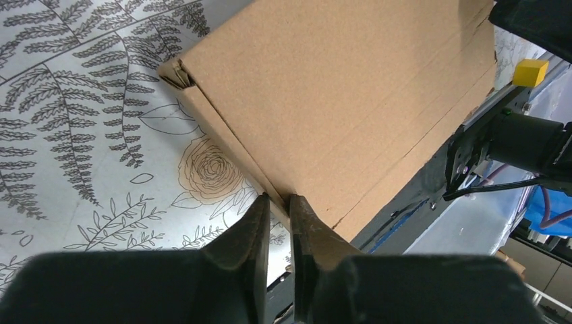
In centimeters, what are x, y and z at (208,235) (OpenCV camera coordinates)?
(-4.5, 4.0, 16.4)

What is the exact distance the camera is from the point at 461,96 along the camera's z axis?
21.2cm

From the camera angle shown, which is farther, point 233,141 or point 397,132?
point 397,132

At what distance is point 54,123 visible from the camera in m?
0.10

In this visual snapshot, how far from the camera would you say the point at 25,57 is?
0.09 m

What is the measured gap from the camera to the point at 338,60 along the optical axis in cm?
13.4

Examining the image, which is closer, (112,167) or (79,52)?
(79,52)

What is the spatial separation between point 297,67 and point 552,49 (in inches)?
5.74

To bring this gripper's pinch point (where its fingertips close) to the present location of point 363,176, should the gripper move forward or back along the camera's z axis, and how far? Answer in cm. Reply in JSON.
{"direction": "forward", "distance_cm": 2.8}

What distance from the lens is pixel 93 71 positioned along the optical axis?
0.10 meters

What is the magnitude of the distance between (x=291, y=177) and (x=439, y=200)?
0.29 m

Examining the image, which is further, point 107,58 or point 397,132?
point 397,132

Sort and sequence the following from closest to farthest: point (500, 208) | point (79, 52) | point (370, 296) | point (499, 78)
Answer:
point (370, 296) < point (79, 52) < point (499, 78) < point (500, 208)

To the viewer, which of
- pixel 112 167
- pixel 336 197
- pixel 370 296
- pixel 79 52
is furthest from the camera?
pixel 336 197

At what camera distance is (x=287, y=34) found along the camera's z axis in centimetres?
11.5

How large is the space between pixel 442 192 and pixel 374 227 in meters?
0.13

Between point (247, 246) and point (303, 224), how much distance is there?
0.084 feet

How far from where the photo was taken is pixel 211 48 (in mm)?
101

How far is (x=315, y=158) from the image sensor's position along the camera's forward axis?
0.15m

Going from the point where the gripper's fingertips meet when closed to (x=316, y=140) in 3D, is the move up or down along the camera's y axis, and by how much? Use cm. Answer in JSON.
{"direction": "up", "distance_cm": 3.1}

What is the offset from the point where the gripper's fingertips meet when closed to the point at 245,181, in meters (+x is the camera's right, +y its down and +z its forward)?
(-0.022, -0.010, 0.016)

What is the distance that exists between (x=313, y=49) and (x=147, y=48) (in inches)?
2.64

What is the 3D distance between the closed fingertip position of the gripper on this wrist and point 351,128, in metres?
0.05

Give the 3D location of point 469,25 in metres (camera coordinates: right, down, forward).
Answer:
(0.117, -0.090, 0.185)

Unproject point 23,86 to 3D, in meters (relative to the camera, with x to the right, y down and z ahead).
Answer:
(-0.087, -0.026, 0.094)

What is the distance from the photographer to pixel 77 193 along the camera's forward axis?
0.12 m

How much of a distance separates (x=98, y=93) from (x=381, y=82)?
132 millimetres
